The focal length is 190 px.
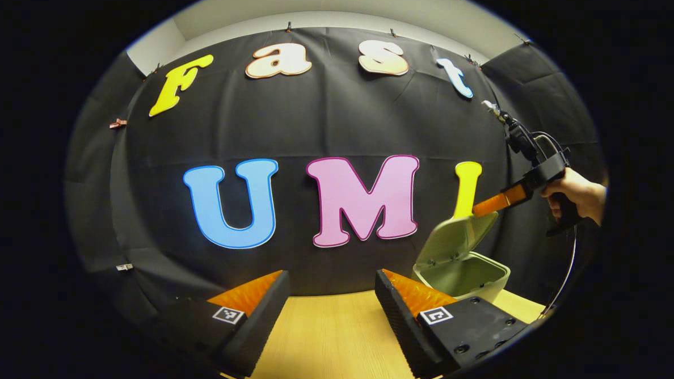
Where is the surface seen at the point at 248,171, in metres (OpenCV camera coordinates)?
(-0.198, -0.047, 0.369)

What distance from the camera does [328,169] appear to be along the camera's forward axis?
1.259ft

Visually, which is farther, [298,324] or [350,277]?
[350,277]

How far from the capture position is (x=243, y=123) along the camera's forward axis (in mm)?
372

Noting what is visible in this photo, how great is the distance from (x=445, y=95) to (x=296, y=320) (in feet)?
2.72

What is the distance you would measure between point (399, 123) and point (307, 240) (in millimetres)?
387

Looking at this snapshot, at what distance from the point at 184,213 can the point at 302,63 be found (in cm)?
56.9

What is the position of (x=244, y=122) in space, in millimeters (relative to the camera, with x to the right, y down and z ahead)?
(-222, -186, 372)

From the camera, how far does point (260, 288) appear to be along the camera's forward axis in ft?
0.32

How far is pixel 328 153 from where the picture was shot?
1.249 ft

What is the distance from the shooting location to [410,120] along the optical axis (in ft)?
1.28

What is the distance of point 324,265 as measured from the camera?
457 mm

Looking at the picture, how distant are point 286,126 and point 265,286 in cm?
37.0

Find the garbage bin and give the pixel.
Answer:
(466, 275)

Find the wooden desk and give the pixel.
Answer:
[330,340]

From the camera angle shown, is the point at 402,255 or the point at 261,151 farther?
the point at 402,255

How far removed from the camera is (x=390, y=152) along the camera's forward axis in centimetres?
38.8

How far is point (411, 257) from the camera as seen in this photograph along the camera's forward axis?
0.50m
